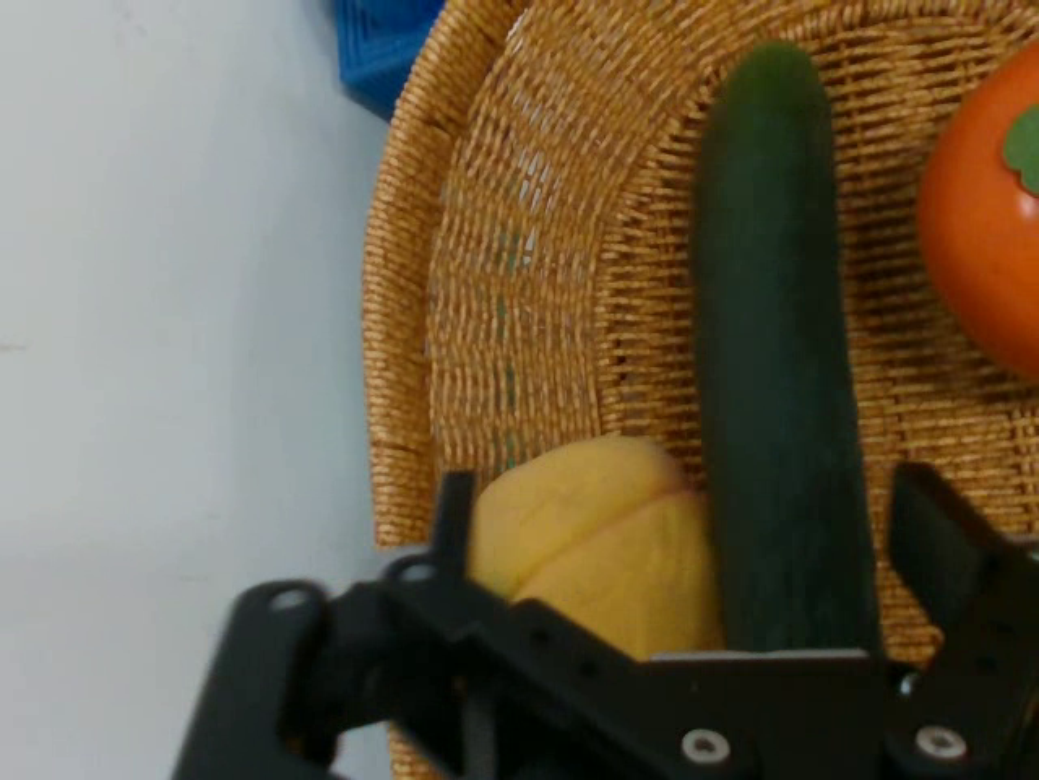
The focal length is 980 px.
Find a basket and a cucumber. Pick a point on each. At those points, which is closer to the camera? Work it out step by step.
Basket: pixel (528, 301), depth ≈ 29.7 cm
Cucumber: pixel (773, 372), depth ≈ 21.7 cm
Depths: 21.7 < 29.7
Closer to the camera: cucumber
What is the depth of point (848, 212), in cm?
27.8
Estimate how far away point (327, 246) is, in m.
0.463
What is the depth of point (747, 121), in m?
0.244
